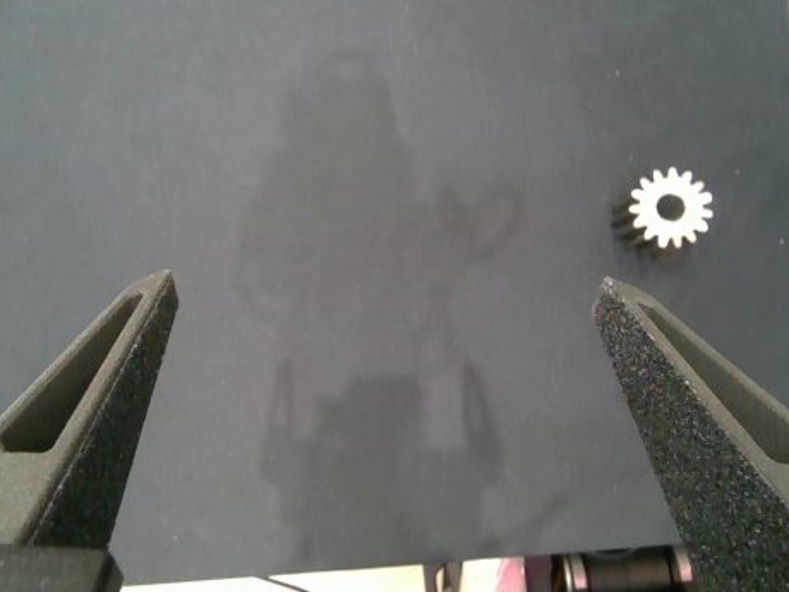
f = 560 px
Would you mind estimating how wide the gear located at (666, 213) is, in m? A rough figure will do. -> Approximately 0.04 m.
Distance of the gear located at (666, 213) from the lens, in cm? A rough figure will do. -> Around 30 cm.
